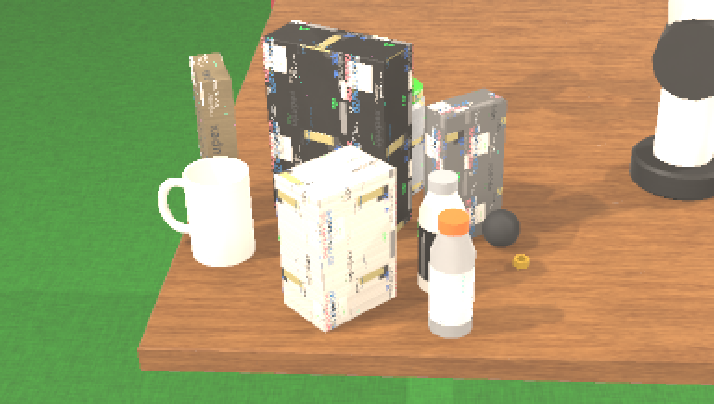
<question>Does the box at (468,149) lie beyond 50 centimetres of the camera?</question>
<answer>yes</answer>
<question>Taking depth into account, what's the distance between the surface at (290,143) and the surface at (360,112)? [cm] Reply in plain English.</question>
<answer>The actual distance between the surface at (290,143) and the surface at (360,112) is close to 11.4 centimetres.</answer>
<question>Could you estimate how much farther the surface at (102,219) is from the camera than the ball at (501,228)? [cm] Reply in plain English.</question>
<answer>The camera's distance to the surface at (102,219) is greater than its distance to the ball at (501,228) by 146.4 centimetres.</answer>
<question>How far does the camera sit from the surface at (360,112)? [cm] Reply in plain English.</question>
<answer>From where the picture was taken, the surface at (360,112) is about 111.9 centimetres away.</answer>
<question>Check which of the surface at (253,162) and the surface at (323,288) is farther from the camera. Reply in plain English.</question>
<answer>As for the surface at (253,162) and the surface at (323,288), the farther away is the surface at (253,162).</answer>
<question>Distance of the surface at (429,239) from the lens? [cm] Reply in plain English.</question>
<answer>The distance from the camera to the surface at (429,239) is 106.2 centimetres.</answer>
<question>dist the box at (468,149) to the surface at (102,219)? [cm] Reply in plain English.</question>
<answer>As the crow flies, the box at (468,149) to the surface at (102,219) is 167.0 centimetres.</answer>
<question>How far away does the surface at (290,143) sit from the point where this was shot? [cm] Reply in plain English.</question>
<answer>The surface at (290,143) sits 119.4 centimetres from the camera.</answer>
